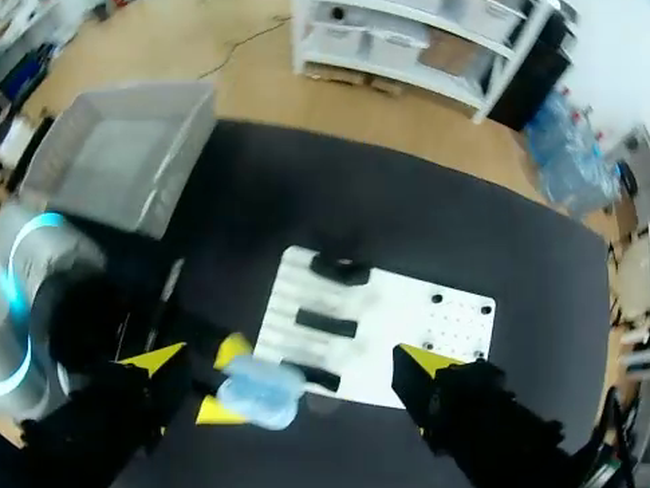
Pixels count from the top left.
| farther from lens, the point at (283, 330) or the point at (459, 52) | the point at (459, 52) |
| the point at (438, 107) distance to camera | 1474 millimeters |
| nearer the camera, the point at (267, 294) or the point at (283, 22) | the point at (267, 294) |
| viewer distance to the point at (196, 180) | 373 millimeters |
